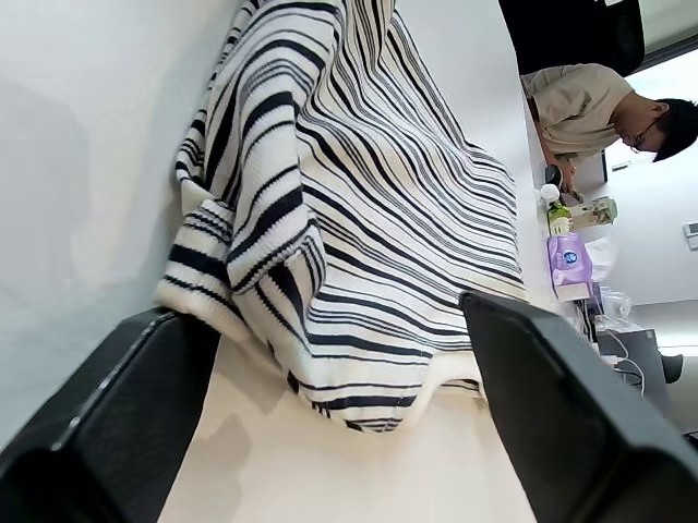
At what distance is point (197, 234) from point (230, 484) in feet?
0.23

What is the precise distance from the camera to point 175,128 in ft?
0.30

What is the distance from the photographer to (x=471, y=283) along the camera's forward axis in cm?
22.8

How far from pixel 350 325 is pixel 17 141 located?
102mm

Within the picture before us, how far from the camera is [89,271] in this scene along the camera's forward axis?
0.247 feet

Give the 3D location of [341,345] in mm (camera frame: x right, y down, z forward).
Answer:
(-2, 24, 118)

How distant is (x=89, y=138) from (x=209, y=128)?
2.8cm

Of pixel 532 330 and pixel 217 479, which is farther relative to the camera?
pixel 217 479

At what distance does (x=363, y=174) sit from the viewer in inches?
5.90

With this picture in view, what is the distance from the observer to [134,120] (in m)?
0.09

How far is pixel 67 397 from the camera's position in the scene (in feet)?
0.18

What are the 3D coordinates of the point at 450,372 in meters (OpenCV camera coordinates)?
(0.055, 0.049, 0.175)

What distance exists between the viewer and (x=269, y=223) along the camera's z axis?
75 millimetres

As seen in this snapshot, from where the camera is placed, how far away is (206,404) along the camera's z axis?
89 millimetres

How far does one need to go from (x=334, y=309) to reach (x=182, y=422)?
0.06m

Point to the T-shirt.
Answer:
(360, 207)

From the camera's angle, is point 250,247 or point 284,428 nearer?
point 250,247
